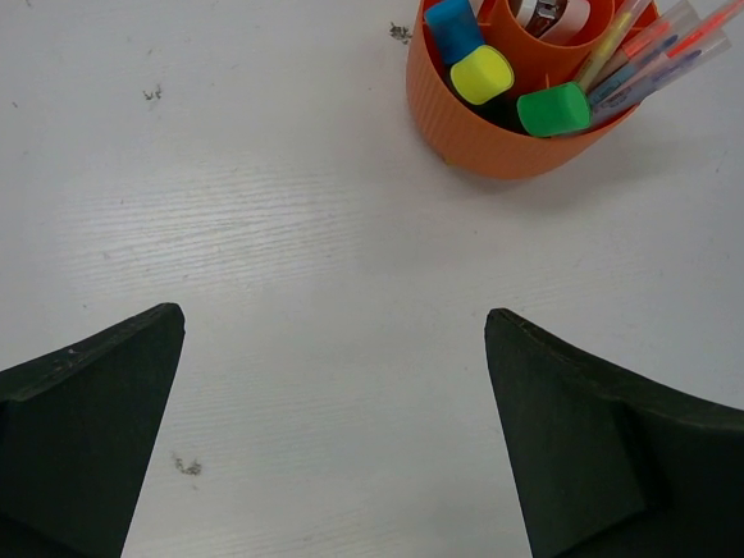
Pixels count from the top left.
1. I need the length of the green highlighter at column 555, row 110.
3.6 centimetres.
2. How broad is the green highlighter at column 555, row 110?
2.5 centimetres.
